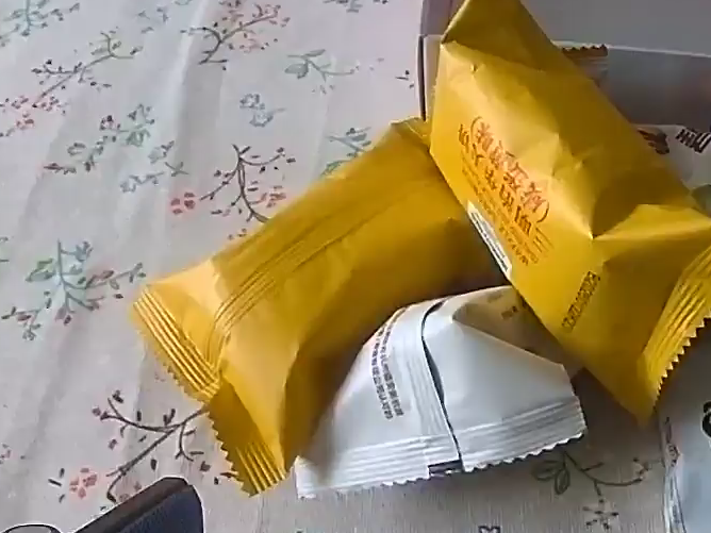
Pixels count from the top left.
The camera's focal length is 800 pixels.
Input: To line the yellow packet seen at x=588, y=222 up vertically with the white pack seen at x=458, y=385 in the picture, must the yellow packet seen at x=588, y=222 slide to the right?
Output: no
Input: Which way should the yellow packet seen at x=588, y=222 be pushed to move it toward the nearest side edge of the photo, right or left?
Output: right
